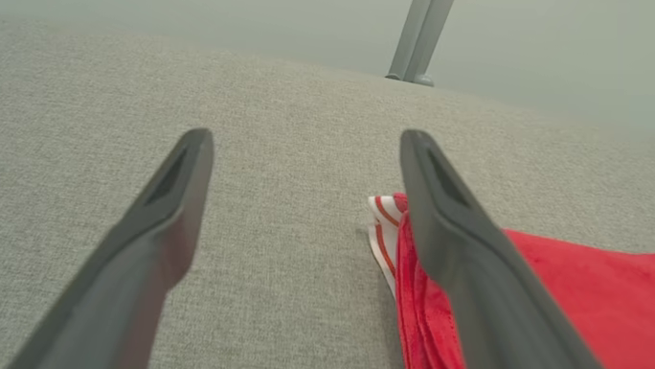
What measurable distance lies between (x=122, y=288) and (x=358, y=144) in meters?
0.299

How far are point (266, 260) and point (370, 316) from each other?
0.195ft

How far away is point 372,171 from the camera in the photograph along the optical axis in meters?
0.333

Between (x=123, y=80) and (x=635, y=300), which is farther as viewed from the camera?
(x=123, y=80)

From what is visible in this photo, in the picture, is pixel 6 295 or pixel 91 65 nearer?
pixel 6 295

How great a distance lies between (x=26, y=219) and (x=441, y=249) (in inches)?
9.05

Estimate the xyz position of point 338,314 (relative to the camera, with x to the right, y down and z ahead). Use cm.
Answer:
(0.5, 6.3, 24.1)

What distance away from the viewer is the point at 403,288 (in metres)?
0.233

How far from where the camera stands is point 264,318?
22.9 cm

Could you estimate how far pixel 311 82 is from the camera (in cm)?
43.2

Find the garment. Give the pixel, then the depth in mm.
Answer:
(637, 327), 248 mm

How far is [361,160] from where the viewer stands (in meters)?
0.341

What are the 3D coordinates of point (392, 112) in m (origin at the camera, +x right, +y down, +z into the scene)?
(0.058, -0.065, 0.418)

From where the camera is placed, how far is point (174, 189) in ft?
0.271

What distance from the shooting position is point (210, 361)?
0.684ft

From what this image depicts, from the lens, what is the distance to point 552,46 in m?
0.833

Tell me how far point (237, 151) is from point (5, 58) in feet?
0.711

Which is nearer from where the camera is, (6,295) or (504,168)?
(6,295)
